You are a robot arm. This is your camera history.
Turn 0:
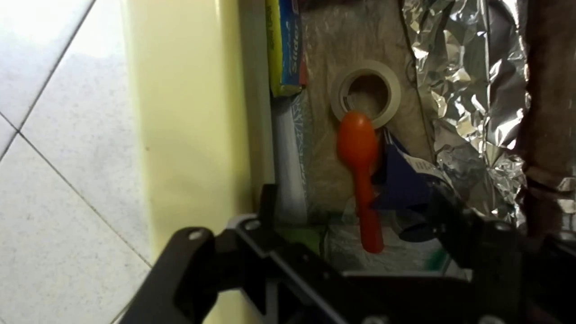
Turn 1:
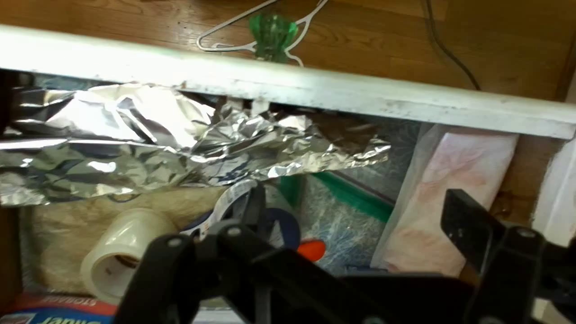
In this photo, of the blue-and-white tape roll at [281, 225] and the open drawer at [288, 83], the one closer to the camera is the open drawer.
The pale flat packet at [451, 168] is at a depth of 25 cm.
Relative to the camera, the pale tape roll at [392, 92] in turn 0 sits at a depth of 27 cm.
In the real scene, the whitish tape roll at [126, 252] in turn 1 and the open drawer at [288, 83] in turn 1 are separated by 17 cm, point to point.
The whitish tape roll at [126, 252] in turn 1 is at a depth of 24 cm.
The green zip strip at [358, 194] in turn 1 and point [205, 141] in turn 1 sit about 14 cm from each other.
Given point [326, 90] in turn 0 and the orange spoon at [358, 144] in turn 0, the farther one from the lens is point [326, 90] in turn 0.
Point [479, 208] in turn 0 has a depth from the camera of 30 cm.
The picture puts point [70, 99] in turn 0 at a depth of 17 cm.
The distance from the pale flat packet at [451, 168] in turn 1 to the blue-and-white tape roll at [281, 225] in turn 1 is 13 cm.
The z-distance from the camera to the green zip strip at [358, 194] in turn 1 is 30 cm.
